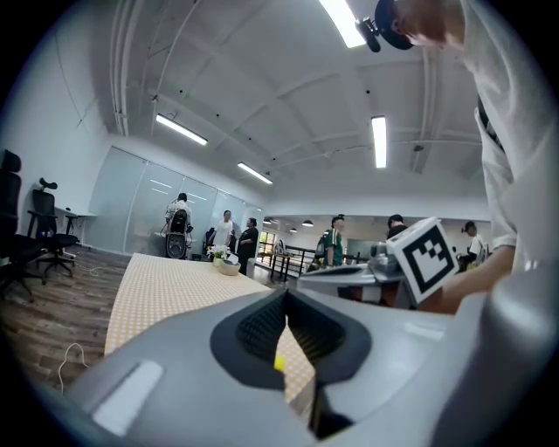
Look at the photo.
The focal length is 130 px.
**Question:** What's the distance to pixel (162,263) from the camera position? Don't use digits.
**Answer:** two feet

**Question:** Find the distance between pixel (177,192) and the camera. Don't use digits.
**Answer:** ten feet

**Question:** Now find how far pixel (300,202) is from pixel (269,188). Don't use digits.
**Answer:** six feet

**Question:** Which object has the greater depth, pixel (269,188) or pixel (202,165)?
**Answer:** pixel (269,188)

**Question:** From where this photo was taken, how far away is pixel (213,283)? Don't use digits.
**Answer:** two feet

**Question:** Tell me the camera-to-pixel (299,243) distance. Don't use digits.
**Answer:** twenty feet

